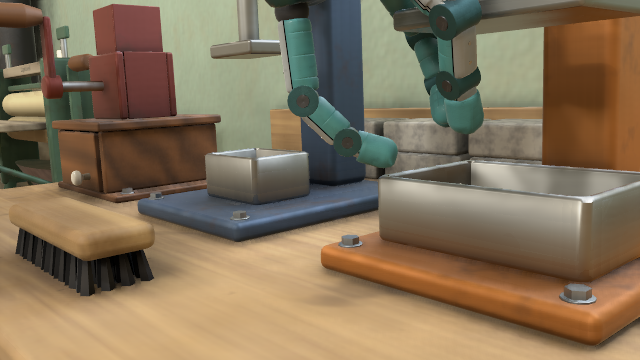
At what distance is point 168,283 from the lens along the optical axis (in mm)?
349

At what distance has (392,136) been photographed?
683mm

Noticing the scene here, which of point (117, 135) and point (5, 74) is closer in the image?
point (117, 135)

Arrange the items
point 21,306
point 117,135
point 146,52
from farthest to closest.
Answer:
point 146,52 > point 117,135 > point 21,306

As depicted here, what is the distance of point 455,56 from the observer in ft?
0.97

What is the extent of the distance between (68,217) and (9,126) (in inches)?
26.95

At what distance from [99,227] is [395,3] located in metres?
0.22

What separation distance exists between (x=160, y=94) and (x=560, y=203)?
528 millimetres

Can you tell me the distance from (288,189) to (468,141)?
0.22 metres

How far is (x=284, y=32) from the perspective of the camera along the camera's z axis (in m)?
0.34

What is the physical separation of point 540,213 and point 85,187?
1.757ft

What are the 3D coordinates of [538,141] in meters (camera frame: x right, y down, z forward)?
(0.201, -0.035, 0.549)

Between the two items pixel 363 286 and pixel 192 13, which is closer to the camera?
pixel 363 286

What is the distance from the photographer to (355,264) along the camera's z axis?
13.34 inches

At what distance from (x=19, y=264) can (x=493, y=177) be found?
326 millimetres

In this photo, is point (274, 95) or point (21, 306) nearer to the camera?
point (21, 306)

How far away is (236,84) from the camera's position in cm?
113.8

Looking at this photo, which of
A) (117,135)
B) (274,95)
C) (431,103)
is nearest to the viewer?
(431,103)

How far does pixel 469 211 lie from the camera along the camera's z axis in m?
0.31

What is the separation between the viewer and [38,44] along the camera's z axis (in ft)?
6.56

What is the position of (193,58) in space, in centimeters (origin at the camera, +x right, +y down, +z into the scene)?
(-26.4, -25.3, 124.7)

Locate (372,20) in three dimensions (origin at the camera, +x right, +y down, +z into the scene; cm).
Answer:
(7.5, -22.8, 85.6)

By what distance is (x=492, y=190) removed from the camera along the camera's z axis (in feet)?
0.99
